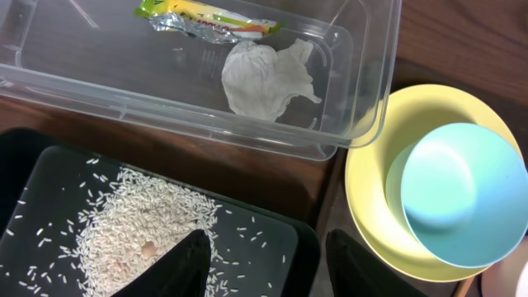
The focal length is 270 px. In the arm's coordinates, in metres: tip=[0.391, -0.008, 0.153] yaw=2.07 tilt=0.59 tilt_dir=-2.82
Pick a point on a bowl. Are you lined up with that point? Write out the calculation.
Bowl: pixel (459, 198)
Where the gripper would land: (244, 207)
Offset right in the picture ≈ 0.218 m
Offset up in the picture ≈ 0.009 m
Picture right, in the arm's axes = (cos(yaw), sin(yaw)) = (cos(2.07), sin(2.07)) = (-0.479, 0.878)
Picture up, in the arm's axes = (-sin(yaw), cos(yaw)) = (-0.878, -0.479)
Move = offset right × picture right + offset up × picture up = 0.218 × (-0.479, 0.878) + 0.009 × (-0.878, -0.479) = (-0.112, 0.187) m
Target = tip + move = (0.391, -0.008) + (-0.112, 0.187) = (0.279, 0.179) m
Length of the move = √((-0.112)² + 0.187²) = 0.218 m
Lined up (within 0.02 m)? 0.218 ≥ 0.02, so no
